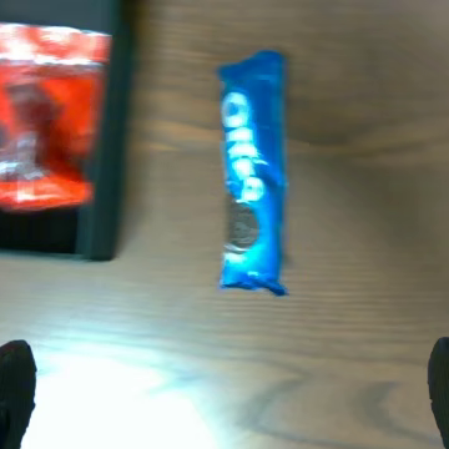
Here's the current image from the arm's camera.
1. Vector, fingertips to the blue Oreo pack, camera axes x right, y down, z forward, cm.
2.0, -14.2, 20.8
